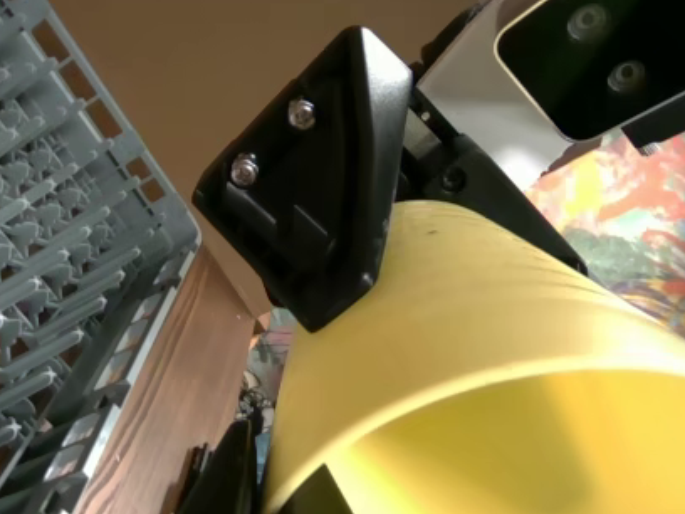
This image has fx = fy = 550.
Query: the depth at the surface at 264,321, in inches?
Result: 40.8 inches.
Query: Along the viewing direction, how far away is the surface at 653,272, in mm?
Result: 2799 millimeters.
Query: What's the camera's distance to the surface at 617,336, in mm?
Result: 66 millimeters.
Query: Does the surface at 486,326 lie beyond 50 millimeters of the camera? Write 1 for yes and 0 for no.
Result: 1
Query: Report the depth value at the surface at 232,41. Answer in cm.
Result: 77.7 centimeters.
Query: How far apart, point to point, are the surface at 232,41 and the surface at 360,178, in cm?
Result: 75.2 centimeters.
